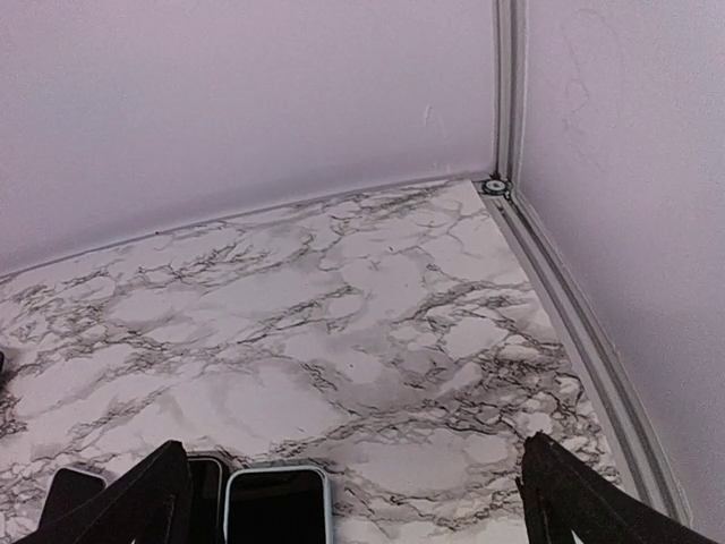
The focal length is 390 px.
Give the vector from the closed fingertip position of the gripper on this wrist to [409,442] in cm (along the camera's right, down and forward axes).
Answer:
(4.0, 7.5, 17.1)

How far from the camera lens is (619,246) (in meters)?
0.308

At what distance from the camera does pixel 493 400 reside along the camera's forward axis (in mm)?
277

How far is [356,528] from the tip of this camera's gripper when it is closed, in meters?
0.177

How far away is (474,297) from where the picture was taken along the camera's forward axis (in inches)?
14.04

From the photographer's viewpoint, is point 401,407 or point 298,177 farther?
point 298,177

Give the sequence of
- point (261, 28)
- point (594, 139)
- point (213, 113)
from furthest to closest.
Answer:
point (213, 113) → point (261, 28) → point (594, 139)

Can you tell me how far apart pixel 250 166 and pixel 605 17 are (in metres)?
0.460

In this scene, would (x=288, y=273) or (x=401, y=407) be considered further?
(x=288, y=273)

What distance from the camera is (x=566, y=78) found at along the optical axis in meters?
0.335

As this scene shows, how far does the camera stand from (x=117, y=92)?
0.423m

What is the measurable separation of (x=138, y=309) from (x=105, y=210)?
0.229m

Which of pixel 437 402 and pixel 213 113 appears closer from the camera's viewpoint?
pixel 437 402

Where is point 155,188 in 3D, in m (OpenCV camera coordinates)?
(-0.293, -0.119, 0.523)

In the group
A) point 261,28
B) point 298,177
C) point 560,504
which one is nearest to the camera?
point 560,504

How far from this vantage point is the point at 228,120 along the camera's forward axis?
0.470 metres

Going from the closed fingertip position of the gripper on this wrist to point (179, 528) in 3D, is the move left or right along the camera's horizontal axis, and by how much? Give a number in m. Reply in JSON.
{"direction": "left", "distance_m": 0.047}

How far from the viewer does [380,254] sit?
0.422 meters

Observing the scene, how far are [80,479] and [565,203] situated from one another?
0.569 meters

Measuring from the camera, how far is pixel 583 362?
300 millimetres

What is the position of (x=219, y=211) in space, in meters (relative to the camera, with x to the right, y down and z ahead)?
(-0.198, -0.085, 0.552)

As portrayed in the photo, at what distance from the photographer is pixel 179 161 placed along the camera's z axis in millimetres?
500

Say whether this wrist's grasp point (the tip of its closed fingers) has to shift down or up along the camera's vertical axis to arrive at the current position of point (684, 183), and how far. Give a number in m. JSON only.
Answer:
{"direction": "up", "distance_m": 0.114}

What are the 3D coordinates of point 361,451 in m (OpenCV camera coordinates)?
(0.007, 0.133, 0.265)

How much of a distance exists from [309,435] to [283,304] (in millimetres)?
147

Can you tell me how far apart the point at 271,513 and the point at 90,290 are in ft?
1.378

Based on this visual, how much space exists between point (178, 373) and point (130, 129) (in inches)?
13.63
